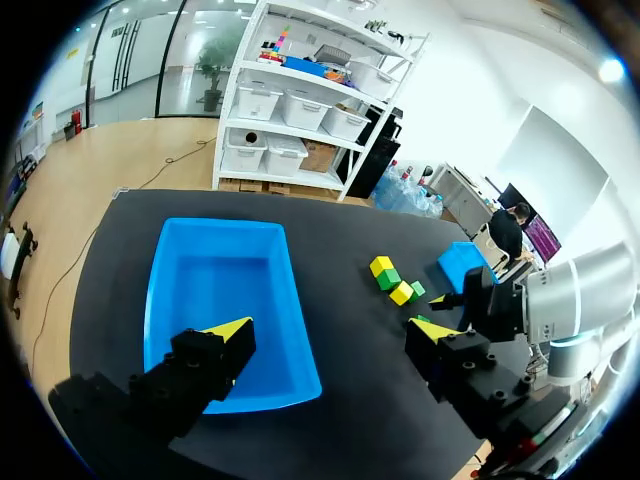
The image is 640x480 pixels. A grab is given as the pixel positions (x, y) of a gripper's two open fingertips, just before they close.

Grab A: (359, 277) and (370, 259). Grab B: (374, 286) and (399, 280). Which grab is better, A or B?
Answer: B

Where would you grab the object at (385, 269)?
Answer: [[399, 306], [409, 282]]

